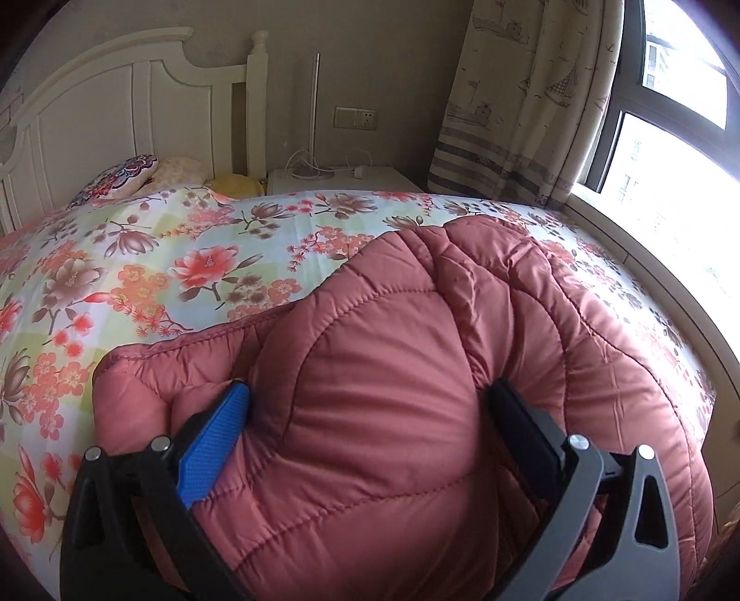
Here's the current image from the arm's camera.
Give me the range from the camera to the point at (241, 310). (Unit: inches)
Close to 9.6 in.
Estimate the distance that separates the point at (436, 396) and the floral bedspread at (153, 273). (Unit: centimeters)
30.4 cm
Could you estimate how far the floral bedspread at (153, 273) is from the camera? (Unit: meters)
Somewhere near 0.244 m.
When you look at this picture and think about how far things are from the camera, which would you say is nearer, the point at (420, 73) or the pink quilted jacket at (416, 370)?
The pink quilted jacket at (416, 370), it seems.
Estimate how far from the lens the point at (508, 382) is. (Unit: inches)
It's roughly 3.9 in from the lens.
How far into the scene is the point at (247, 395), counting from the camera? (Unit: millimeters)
106 mm, roughly.
